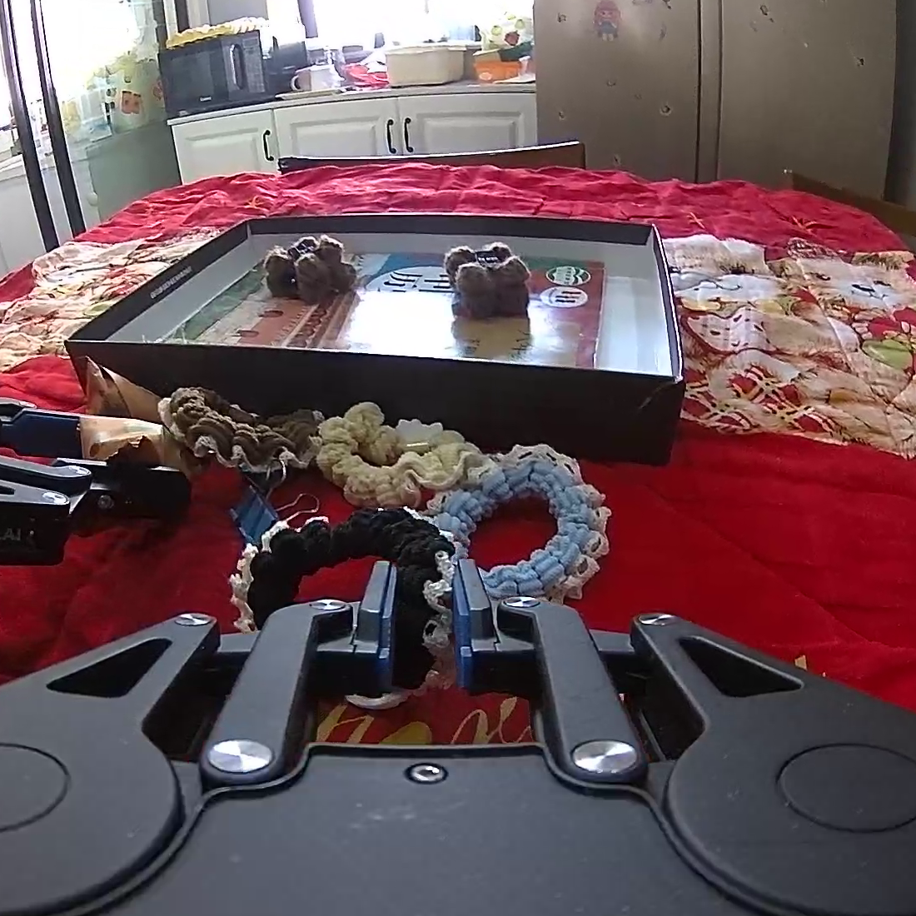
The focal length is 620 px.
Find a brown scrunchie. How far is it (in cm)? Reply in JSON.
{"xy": [200, 417], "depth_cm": 23.0}
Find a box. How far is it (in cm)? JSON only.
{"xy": [584, 376], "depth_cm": 23.7}
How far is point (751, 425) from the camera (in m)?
0.26
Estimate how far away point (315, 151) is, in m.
1.93
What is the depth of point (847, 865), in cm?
3.3
